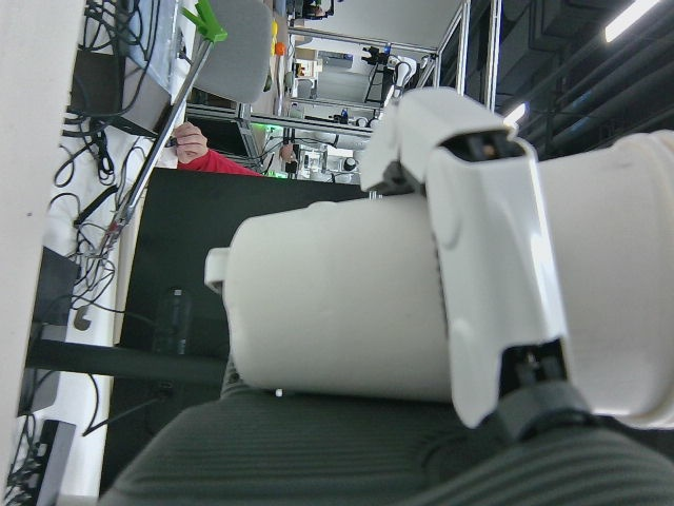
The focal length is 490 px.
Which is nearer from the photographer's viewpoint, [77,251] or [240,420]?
[240,420]

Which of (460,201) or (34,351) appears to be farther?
(34,351)

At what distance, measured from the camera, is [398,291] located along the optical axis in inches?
4.02

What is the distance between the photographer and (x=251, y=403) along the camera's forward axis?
4.26 inches

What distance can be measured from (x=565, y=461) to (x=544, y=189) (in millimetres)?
56

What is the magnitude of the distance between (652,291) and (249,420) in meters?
0.083

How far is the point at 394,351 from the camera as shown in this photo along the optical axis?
4.06 inches

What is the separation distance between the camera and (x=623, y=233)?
9.4 centimetres

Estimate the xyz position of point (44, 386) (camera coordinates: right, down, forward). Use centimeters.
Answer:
(-38.3, 16.9, 63.4)

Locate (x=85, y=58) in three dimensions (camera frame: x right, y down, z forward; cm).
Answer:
(-31.8, -24.9, 61.3)

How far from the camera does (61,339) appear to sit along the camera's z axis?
2.041 ft

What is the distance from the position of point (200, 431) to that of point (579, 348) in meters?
0.076

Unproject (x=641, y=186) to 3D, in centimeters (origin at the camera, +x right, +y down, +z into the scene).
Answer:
(5.9, -1.4, 9.5)

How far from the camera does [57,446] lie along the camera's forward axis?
0.685 metres

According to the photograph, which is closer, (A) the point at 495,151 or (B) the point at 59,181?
(A) the point at 495,151

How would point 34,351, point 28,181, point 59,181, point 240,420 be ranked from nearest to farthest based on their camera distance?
point 240,420
point 28,181
point 34,351
point 59,181

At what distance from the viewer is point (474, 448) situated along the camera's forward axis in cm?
8.8

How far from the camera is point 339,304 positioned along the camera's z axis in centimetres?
10.5

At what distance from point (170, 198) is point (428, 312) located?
0.640 meters

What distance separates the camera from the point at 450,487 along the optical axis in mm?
77

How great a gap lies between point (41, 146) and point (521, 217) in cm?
49.8

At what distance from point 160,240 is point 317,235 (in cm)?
61.0

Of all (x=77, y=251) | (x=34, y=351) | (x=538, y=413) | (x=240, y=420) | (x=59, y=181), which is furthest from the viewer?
(x=77, y=251)
